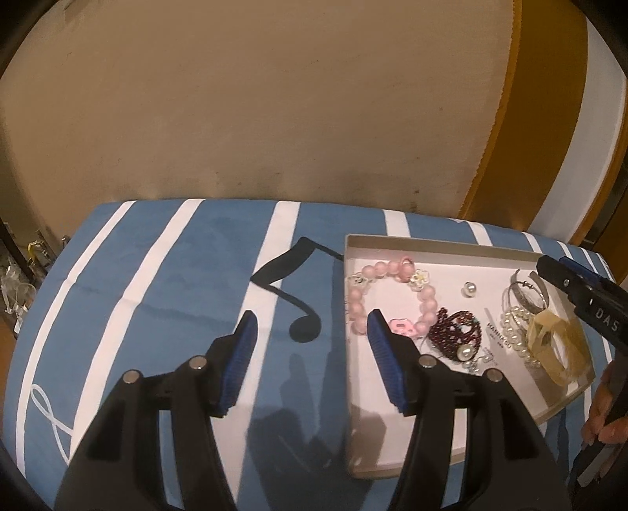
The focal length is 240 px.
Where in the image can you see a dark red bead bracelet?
(455, 334)

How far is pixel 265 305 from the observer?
0.634 feet

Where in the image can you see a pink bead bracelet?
[386,268]

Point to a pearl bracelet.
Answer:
[513,327]

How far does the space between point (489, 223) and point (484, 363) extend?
0.832 ft

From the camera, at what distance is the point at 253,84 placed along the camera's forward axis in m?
0.221

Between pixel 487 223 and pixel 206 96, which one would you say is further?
pixel 487 223

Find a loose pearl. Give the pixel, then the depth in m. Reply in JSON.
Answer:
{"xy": [470, 290], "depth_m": 0.198}

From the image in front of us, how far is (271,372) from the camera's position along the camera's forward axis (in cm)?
15.5

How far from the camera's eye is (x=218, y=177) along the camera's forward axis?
32.0cm

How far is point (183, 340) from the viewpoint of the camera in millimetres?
165

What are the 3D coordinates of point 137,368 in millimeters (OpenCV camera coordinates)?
(-143, 91, 141)

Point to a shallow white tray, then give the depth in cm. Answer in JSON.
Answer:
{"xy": [431, 243], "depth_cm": 21.5}

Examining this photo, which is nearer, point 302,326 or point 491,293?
point 302,326

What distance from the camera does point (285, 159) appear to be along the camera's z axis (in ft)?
0.978

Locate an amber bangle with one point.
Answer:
(557, 345)

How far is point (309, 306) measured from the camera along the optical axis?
0.195 meters

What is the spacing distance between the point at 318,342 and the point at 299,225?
0.136 metres

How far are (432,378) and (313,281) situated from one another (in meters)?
0.153

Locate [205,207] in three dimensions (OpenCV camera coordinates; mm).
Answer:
(-138, -63, 283)

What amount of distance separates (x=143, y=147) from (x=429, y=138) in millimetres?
410

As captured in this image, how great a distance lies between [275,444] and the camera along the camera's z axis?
12.0 cm

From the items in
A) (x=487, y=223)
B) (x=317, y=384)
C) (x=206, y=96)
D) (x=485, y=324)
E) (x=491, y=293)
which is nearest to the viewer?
(x=317, y=384)
